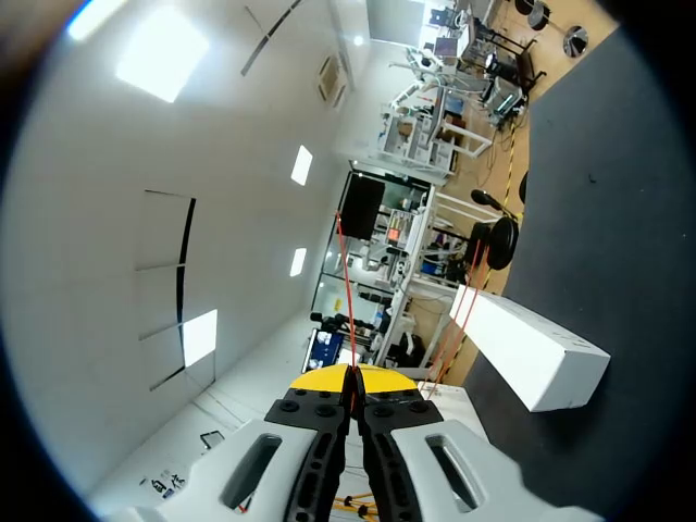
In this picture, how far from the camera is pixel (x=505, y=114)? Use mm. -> Pixel (x=505, y=114) sits about 1621 mm away.
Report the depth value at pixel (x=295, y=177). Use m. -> About 3.384 m.
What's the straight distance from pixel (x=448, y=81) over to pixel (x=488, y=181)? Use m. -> The distance is about 1.246 m.
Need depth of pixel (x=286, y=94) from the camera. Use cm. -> Somewhere near 216.3 cm.
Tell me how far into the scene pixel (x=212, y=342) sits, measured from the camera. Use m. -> Estimated at 2.315 m.
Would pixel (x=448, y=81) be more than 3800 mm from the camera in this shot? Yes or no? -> no
